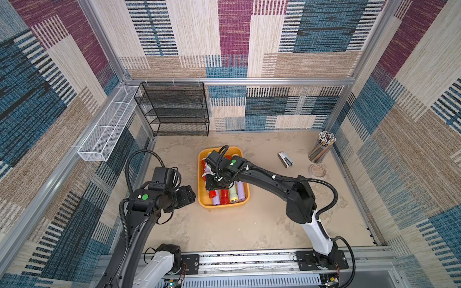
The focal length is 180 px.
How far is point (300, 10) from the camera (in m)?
0.732
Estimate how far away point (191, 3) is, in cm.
70.6
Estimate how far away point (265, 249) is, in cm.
79.1
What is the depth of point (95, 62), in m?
0.764
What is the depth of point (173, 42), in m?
0.816
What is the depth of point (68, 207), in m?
0.633
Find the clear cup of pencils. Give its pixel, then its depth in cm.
(326, 139), 92.8 cm
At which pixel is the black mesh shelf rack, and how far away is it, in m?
(172, 109), 1.113 m
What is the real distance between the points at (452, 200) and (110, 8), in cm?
136.0
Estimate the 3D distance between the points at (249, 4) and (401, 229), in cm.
107.3
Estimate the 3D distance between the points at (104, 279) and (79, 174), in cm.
46.1
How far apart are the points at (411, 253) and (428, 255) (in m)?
0.069
